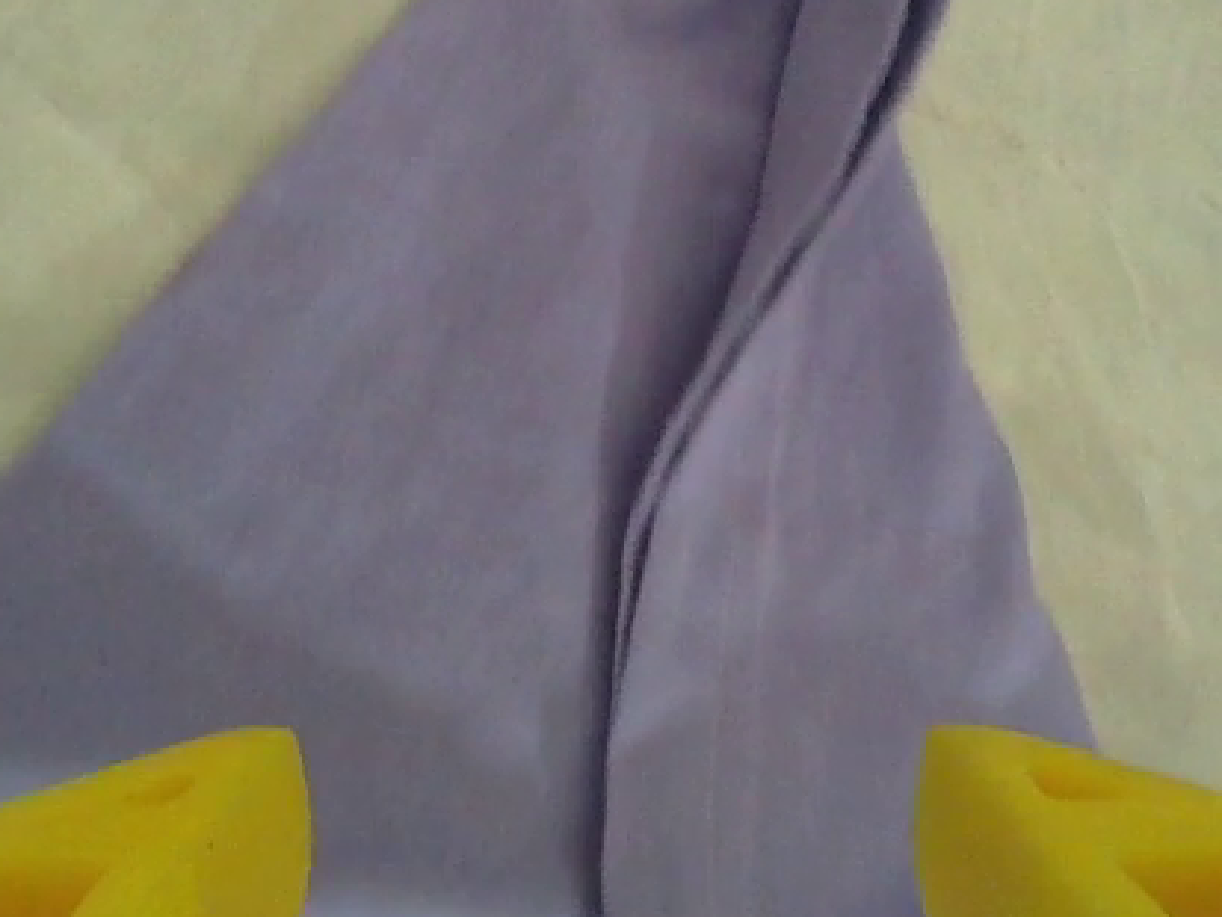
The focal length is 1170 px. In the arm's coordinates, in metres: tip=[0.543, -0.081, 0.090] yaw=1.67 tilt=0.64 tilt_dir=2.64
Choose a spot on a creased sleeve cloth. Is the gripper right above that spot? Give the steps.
Creased sleeve cloth: at (563, 468)
Going straight down, the gripper lands at: (419, 648)
Gap right in the picture ≈ 0.019 m
Gap up in the picture ≈ 0.022 m
Picture right, in the arm's axes = (cos(yaw), sin(yaw)) = (cos(1.67), sin(1.67)) = (-0.099, 0.995)
Picture up, in the arm's axes = (-sin(yaw), cos(yaw)) = (-0.995, -0.099)
Move = gap right * picture right + gap up * picture up = 0.019 * (-0.099, 0.995) + 0.022 * (-0.995, -0.099) = (-0.024, 0.017) m
New position = tip + move = (0.543, -0.081) + (-0.024, 0.017) = (0.519, -0.064) m
Length of the move = sqrt((-0.024)^2 + 0.017^2) = 0.029 m
Lined up (within 0.02 m)? 0.029 >= 0.02, so no
